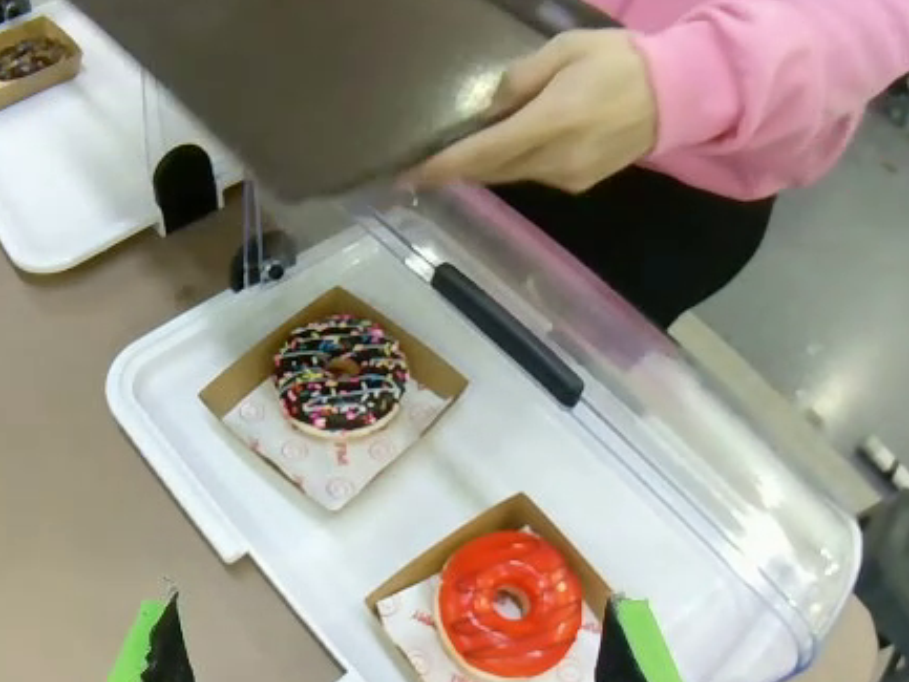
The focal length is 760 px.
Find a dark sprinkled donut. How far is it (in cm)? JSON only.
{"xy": [341, 370], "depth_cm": 52.1}
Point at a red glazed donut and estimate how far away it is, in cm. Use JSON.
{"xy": [513, 563], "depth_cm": 45.1}
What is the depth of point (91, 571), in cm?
46.6
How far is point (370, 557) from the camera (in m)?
0.484
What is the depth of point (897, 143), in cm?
255.6
